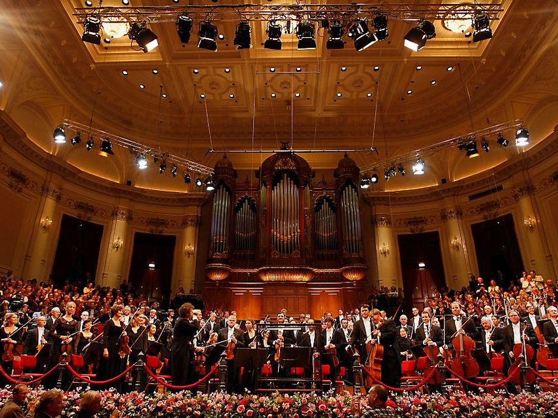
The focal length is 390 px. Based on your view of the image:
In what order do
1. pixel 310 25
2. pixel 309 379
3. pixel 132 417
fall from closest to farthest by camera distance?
1. pixel 132 417
2. pixel 309 379
3. pixel 310 25

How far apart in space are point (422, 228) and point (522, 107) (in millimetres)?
4825

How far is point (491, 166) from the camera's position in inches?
509

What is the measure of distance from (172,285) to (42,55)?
7719 mm

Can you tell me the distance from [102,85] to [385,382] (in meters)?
11.8

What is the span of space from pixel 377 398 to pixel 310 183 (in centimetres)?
1030

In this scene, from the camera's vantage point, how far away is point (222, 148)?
48.0 feet

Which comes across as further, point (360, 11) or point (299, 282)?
point (299, 282)

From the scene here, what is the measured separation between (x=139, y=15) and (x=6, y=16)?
3623mm

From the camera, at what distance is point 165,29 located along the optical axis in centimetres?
1051

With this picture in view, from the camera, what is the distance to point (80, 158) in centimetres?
1332

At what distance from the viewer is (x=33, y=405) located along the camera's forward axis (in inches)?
164

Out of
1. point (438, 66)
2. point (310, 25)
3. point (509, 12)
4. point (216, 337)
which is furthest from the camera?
point (438, 66)

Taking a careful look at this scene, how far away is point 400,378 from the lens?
5424 millimetres

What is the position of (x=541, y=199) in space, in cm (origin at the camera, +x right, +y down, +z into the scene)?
(755, -27, 1116)

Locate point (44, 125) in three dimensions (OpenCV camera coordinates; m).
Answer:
(-7.19, -2.57, 12.19)

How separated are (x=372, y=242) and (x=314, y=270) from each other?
2762 mm

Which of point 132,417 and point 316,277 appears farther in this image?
point 316,277

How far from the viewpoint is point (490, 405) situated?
170 inches

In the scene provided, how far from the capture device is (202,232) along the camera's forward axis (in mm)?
13713

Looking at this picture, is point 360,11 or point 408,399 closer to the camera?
point 408,399

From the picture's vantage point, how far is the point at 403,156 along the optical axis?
39.2 feet

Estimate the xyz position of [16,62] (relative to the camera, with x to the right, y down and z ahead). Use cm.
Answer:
(-692, -386, 1047)
